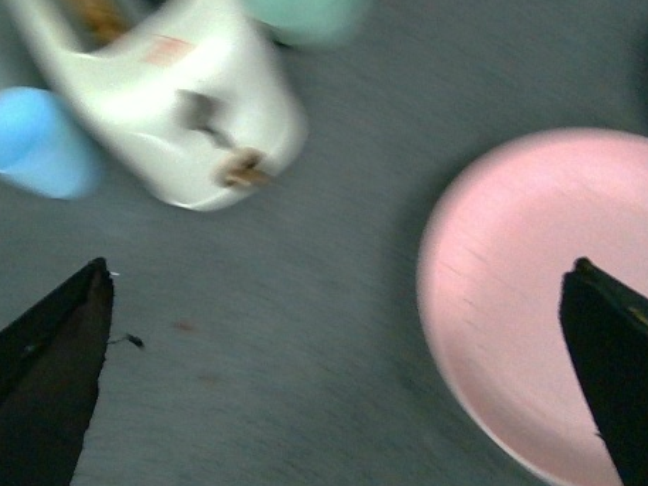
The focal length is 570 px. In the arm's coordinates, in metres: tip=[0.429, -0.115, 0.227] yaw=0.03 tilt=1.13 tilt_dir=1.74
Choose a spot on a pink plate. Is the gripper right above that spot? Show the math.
Pink plate: at (617, 199)
Going straight down, the gripper lands at: (427, 461)
Error right in the image ≈ 0.153 m
Error up in the image ≈ 0.159 m
Image right, in the arm's axes = (cos(yaw), sin(yaw)) = (cos(0.03), sin(0.03)) = (1.000, 0.030)
Image up, in the arm's axes = (-sin(yaw), cos(yaw)) = (-0.030, 1.000)
Move = error right · image right + error up · image up = 0.153 · (1.000, 0.030) + 0.159 · (-0.030, 1.000) = (0.148, 0.164) m
Goal = tip + move = (0.429, -0.115) + (0.148, 0.164) = (0.577, 0.049) m
Distance to move = √(0.148² + 0.164²) = 0.221 m
Lined up (within 0.02 m)? 0.221 ≥ 0.02, so no
